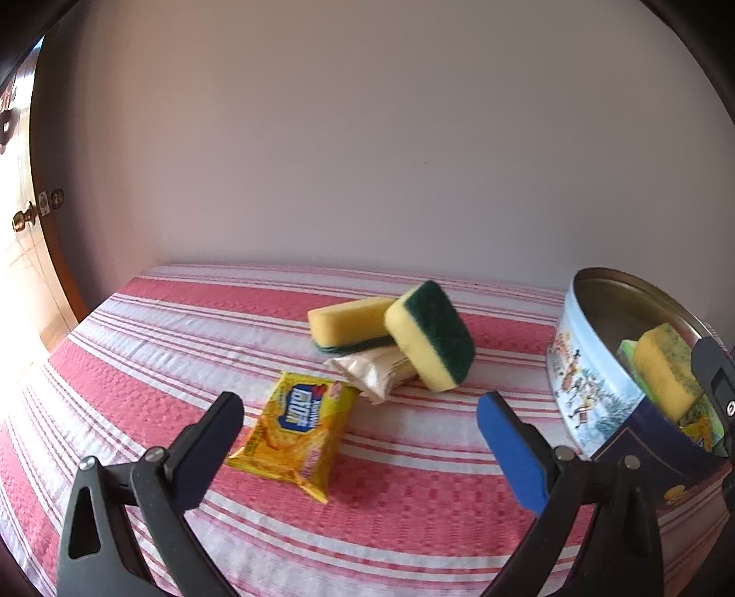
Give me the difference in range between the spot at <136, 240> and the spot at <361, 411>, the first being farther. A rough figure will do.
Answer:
about 24 cm
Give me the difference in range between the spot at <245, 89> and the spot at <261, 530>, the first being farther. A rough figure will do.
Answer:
about 14 cm
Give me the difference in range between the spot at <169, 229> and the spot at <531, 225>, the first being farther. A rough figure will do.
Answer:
about 11 cm
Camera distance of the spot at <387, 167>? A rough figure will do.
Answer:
about 31 cm
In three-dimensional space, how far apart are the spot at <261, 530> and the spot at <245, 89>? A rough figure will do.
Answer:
about 46 cm
